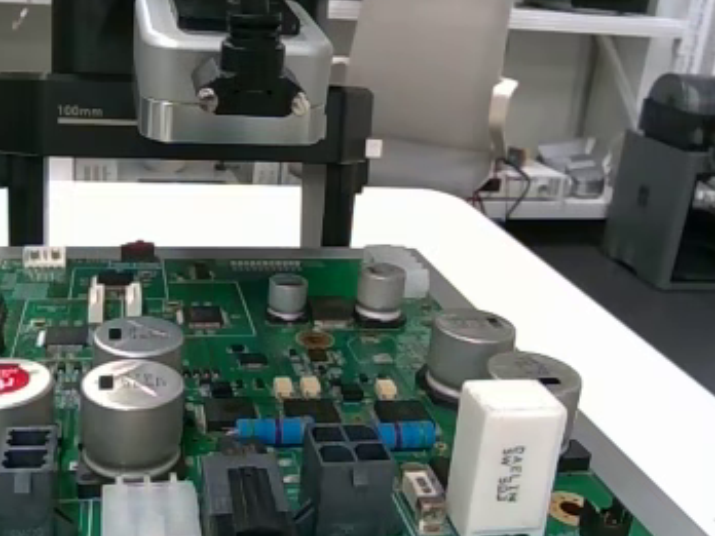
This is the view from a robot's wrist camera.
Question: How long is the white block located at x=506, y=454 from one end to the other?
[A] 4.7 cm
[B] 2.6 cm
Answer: B

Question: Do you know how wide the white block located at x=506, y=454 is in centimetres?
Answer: 1.7 cm

